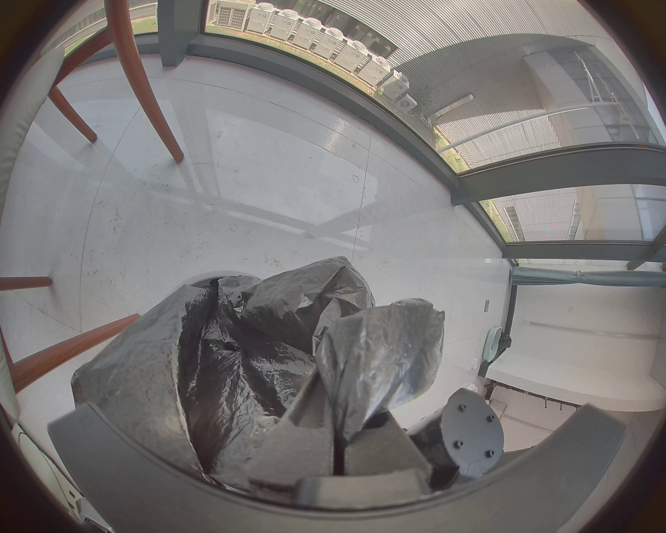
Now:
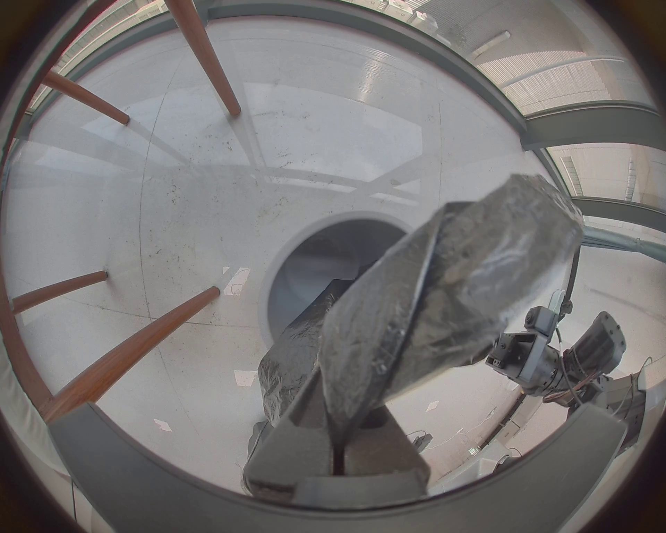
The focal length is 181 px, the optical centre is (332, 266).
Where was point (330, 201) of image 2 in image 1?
[246, 248]
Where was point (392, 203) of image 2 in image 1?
[305, 254]
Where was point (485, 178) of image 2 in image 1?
[406, 232]
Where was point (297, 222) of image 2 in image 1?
[214, 265]
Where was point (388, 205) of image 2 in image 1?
[301, 256]
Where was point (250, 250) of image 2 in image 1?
[171, 285]
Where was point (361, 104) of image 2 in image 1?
[290, 163]
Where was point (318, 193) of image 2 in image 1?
[236, 241]
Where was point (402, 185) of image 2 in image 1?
[317, 238]
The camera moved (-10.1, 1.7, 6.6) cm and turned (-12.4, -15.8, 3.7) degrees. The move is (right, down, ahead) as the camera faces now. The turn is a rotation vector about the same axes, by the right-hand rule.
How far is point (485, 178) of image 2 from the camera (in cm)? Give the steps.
Same point in image 1: (406, 232)
Lens distortion: too large to triangulate
Depth by eye: about 54.9 cm
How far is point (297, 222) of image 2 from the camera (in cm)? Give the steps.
Same point in image 1: (214, 265)
Lens distortion: too large to triangulate
Depth by eye: about 40.5 cm
